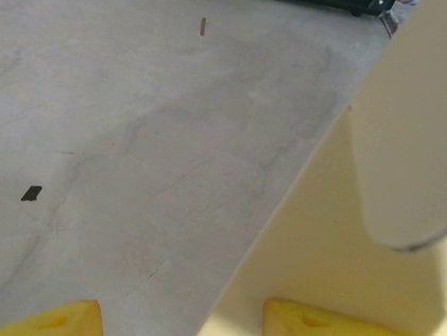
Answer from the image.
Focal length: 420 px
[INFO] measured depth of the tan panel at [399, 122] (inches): 3
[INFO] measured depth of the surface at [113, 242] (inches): 10
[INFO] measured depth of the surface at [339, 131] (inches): 3
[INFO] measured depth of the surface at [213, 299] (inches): 10
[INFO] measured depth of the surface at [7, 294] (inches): 9
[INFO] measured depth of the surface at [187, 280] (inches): 10
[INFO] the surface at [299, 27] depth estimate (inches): 21
